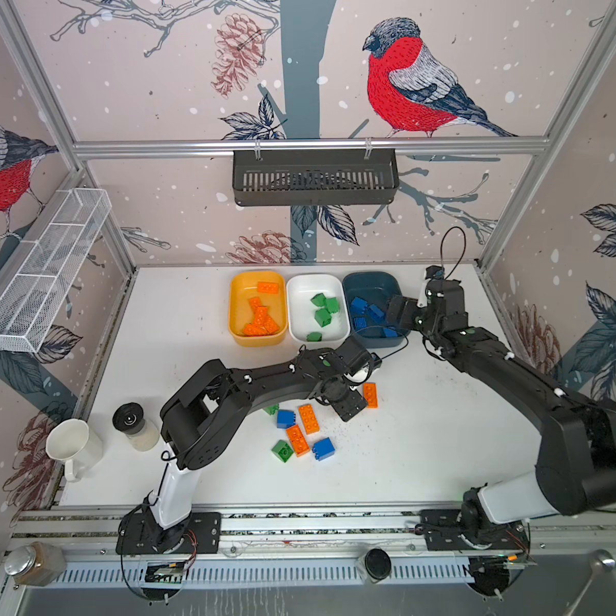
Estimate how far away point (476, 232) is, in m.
1.188
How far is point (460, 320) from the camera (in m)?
0.692
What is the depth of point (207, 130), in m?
0.948
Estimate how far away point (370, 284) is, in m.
1.125
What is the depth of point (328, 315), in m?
1.071
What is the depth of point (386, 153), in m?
0.931
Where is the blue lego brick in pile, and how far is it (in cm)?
(283, 416), 89.5 cm
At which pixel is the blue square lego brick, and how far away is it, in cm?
(357, 304), 109.3 cm
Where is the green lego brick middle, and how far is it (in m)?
(332, 304), 1.096 m
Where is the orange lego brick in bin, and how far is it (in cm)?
(263, 287), 115.5 cm
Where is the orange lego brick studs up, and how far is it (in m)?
(308, 417), 0.885 m
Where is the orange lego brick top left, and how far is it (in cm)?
(255, 328), 106.3 cm
